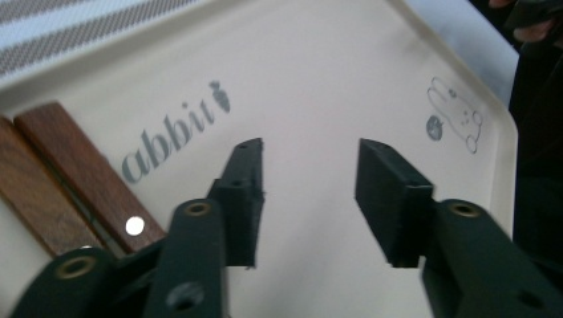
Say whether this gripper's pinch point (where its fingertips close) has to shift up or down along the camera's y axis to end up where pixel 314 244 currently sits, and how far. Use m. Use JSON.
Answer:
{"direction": "down", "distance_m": 0.043}

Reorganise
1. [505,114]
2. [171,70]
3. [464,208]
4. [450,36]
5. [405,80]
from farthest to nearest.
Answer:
1. [450,36]
2. [505,114]
3. [405,80]
4. [171,70]
5. [464,208]

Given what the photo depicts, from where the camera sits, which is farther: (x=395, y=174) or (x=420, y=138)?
(x=420, y=138)

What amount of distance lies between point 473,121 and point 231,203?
0.303 metres

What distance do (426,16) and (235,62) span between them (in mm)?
295

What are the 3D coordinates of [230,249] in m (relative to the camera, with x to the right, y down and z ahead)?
(-0.014, 0.025, 0.081)

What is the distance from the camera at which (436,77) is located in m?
0.293

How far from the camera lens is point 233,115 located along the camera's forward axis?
161 mm

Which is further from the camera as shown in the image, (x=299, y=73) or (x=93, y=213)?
(x=299, y=73)

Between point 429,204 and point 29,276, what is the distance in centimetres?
13.0

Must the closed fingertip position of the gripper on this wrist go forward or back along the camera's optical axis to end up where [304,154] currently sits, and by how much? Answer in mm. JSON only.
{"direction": "forward", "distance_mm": 62}

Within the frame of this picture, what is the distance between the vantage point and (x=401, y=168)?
84mm

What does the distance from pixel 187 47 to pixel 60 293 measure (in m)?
0.146

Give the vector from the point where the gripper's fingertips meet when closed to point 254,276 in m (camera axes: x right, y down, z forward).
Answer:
(-0.022, 0.052, 0.020)

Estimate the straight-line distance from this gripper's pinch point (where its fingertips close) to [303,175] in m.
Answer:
0.056

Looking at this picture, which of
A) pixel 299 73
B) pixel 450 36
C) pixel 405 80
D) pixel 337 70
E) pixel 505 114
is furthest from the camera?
pixel 450 36

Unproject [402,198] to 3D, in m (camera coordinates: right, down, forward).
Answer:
(0.032, 0.010, 0.077)

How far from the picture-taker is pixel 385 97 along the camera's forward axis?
9.35 inches

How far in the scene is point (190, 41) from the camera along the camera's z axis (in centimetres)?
16.8

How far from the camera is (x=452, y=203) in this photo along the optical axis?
0.075 metres

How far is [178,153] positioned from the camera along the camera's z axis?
139 mm

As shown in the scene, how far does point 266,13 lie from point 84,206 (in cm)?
17.2

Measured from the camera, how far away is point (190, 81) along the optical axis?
158 millimetres

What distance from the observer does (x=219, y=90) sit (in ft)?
0.537

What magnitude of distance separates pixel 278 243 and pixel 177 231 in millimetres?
85

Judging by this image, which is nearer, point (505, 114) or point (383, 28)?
point (383, 28)

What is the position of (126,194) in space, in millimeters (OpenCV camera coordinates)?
(-61, 14, 112)
